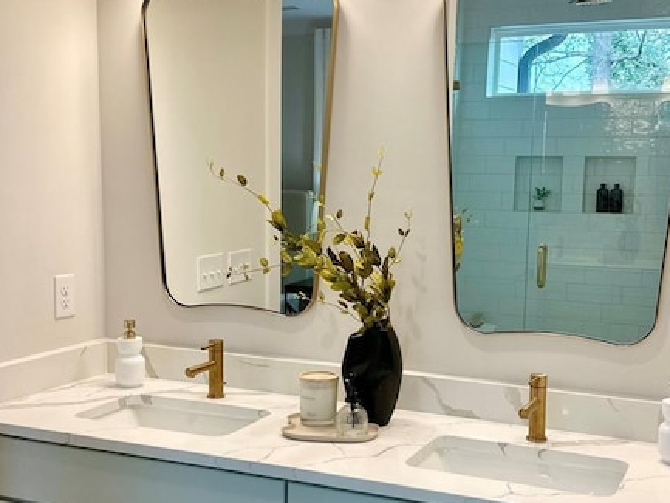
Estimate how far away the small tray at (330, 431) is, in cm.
205.7
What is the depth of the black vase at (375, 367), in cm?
214.1
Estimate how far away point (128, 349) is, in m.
2.486
